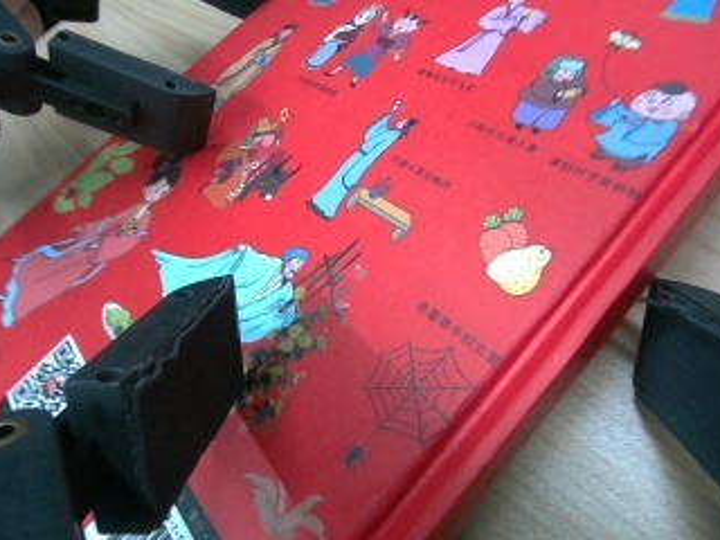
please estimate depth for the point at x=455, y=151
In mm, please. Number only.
102
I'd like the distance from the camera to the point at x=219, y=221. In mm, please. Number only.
132
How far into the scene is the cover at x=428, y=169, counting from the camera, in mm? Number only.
103
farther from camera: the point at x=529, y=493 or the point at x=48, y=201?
point at x=48, y=201
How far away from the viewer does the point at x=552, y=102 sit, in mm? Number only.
99
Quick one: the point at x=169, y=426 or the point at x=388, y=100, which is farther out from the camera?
point at x=388, y=100
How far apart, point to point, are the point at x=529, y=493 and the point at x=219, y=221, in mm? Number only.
99
